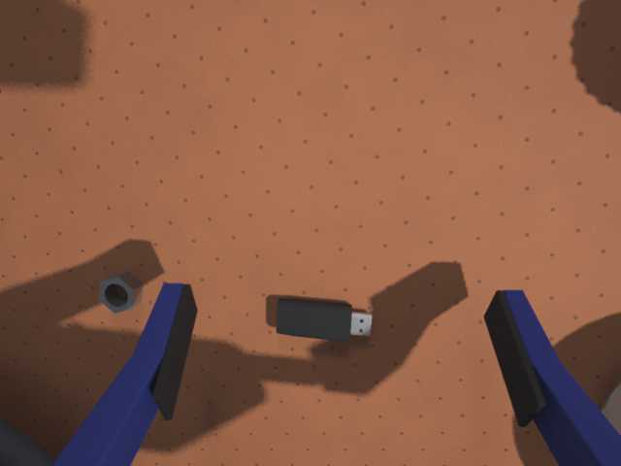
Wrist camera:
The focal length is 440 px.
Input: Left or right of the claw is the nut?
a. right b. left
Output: b
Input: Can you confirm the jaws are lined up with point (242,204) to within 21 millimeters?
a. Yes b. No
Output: b
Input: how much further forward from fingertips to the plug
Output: 7 millimeters
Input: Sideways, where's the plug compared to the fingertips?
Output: 6 millimeters left
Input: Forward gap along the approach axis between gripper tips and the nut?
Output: 20 millimeters
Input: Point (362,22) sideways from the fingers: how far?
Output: 5 millimeters right
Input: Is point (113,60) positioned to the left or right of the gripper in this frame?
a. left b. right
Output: a
